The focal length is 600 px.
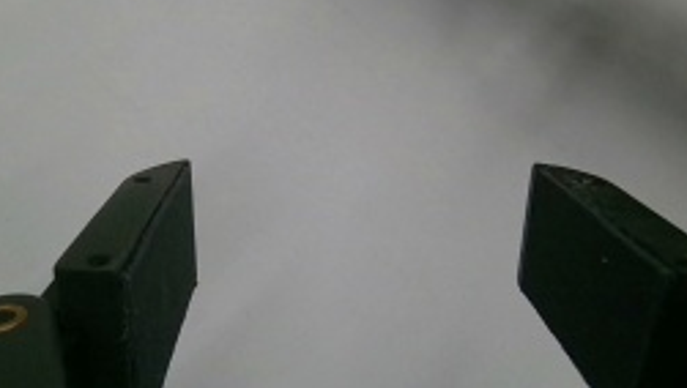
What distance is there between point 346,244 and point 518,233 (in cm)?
7.3

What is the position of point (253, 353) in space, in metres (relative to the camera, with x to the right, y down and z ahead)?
(-0.026, 0.046, 0.168)

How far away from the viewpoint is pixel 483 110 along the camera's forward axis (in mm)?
256

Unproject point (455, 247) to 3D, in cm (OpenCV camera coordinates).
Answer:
(3.9, 1.9, 21.5)

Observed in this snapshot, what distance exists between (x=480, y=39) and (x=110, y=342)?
0.245 meters

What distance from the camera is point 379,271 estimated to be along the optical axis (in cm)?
19.8

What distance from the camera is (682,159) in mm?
295

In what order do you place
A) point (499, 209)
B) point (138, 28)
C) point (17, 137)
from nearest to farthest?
1. point (17, 137)
2. point (138, 28)
3. point (499, 209)

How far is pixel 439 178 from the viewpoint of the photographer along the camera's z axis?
0.228 metres

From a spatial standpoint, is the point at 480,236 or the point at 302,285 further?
the point at 480,236

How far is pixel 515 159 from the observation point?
9.81 inches

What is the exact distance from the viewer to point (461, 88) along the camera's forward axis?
257 millimetres

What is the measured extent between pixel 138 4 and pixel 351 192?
10.4 centimetres

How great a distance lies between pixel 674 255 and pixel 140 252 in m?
0.067

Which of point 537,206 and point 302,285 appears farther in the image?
point 302,285

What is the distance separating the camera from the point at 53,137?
17.5 centimetres

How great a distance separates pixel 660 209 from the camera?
10.63 inches

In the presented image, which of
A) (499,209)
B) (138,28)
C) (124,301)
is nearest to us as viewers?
(124,301)

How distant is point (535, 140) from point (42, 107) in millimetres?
193

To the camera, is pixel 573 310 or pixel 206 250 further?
pixel 206 250

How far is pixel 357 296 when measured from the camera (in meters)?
0.190

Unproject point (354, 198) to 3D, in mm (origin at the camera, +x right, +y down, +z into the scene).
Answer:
(3, 1, 208)

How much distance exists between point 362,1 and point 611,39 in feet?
0.478
